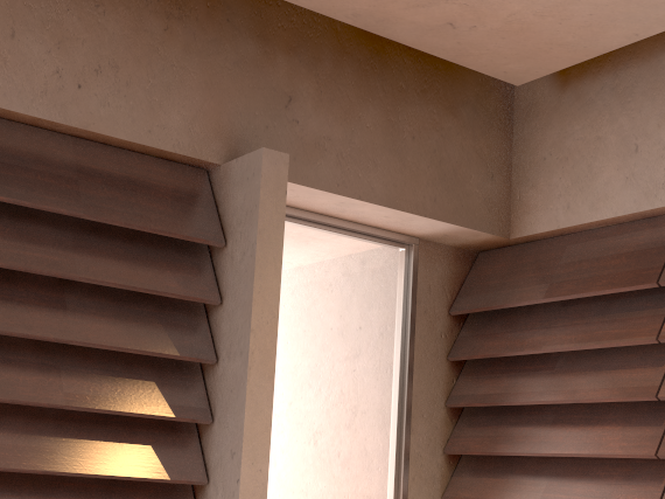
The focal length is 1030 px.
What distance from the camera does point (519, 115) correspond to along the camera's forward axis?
14.2 feet

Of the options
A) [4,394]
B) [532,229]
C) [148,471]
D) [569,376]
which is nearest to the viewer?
[4,394]

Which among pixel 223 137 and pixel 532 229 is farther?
pixel 532 229

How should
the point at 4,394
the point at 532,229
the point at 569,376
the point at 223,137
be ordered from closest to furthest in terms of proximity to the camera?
the point at 4,394, the point at 223,137, the point at 569,376, the point at 532,229

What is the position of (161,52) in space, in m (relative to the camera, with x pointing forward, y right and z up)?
(3.37, -0.56, 0.64)

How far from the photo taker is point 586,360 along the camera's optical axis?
384 centimetres

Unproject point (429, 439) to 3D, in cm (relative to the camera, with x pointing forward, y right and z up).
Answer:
(417, 39, -76)

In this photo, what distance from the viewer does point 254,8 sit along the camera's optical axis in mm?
3629

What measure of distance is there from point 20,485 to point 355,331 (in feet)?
5.21

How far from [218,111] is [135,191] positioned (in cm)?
44

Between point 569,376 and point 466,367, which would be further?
point 466,367

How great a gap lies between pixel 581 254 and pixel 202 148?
4.93 feet

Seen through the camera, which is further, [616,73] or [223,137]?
[616,73]

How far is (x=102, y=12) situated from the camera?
3260mm

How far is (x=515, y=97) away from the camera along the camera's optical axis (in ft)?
14.3

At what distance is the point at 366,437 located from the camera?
4.01 metres

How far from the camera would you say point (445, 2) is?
3377 mm

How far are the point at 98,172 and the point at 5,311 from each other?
0.56m

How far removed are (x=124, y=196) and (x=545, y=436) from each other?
179 centimetres

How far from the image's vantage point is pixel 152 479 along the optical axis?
3036 mm

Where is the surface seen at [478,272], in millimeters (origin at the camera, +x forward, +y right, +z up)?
(4372, 601, -100)

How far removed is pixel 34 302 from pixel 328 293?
1.36 m

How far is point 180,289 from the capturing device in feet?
10.5
